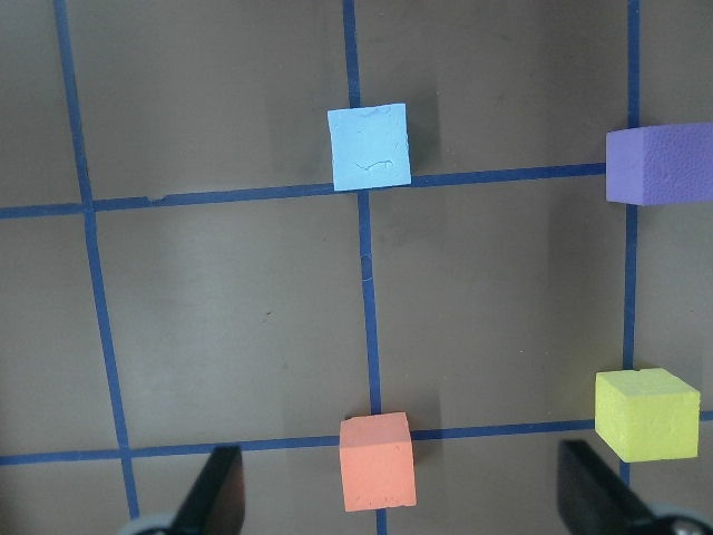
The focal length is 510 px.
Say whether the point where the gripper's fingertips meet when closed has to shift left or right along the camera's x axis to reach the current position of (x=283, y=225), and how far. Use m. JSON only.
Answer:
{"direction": "left", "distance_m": 0.082}

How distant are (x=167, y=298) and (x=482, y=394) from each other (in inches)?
12.09

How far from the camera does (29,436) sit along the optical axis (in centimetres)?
49.7

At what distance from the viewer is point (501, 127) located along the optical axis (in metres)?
0.446

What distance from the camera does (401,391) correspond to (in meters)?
0.487

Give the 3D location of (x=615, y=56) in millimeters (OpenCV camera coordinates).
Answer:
(214, -176, 435)

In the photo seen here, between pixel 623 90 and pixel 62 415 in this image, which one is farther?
pixel 62 415

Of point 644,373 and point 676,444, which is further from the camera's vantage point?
point 644,373

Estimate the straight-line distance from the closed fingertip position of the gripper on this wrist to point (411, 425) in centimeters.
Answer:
34.8

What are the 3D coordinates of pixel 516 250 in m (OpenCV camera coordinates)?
(0.138, -0.012, 0.464)

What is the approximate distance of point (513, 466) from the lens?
1.637 feet

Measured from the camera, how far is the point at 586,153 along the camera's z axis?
0.449m

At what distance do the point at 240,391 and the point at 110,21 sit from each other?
13.56 inches

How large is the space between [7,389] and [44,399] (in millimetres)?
36

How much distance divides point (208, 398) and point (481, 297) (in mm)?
274

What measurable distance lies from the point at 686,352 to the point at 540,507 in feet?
0.669

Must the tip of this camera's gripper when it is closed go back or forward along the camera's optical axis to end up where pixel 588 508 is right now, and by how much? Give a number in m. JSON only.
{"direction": "back", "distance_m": 0.033}

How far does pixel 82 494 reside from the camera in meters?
0.508

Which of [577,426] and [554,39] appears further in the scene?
[577,426]

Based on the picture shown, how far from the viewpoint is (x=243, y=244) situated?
46.5 cm

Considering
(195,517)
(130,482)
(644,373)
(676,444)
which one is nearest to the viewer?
(195,517)

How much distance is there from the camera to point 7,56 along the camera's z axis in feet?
1.438

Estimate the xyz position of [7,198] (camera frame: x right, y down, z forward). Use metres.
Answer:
(-0.319, -0.058, 0.459)

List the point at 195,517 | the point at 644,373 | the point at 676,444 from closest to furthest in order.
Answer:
the point at 195,517, the point at 676,444, the point at 644,373

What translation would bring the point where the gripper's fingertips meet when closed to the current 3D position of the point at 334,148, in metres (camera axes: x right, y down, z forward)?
(-0.032, -0.148, 0.233)

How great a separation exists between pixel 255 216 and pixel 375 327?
14.8cm

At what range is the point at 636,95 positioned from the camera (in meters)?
0.440
